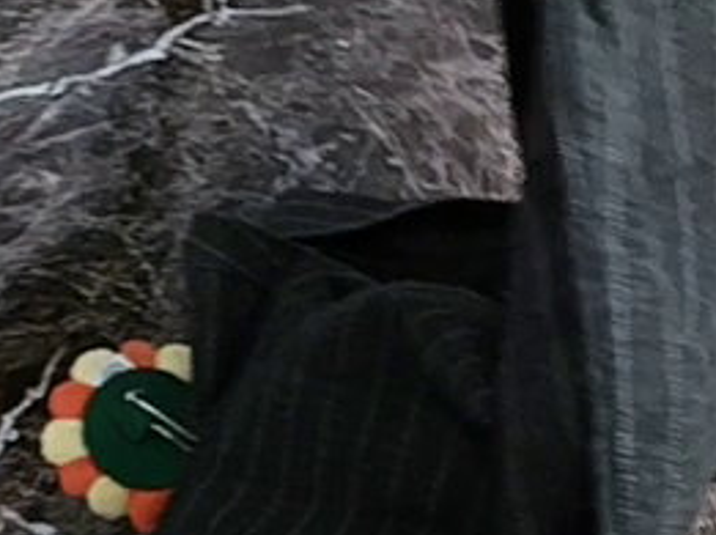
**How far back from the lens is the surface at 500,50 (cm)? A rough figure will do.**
48 cm

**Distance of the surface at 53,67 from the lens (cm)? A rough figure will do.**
38 cm

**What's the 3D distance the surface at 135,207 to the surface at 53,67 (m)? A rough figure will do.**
0.08 m

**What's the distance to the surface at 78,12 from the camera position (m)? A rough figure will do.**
0.40 m

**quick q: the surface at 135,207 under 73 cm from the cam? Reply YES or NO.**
YES

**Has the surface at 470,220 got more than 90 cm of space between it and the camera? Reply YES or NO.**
NO

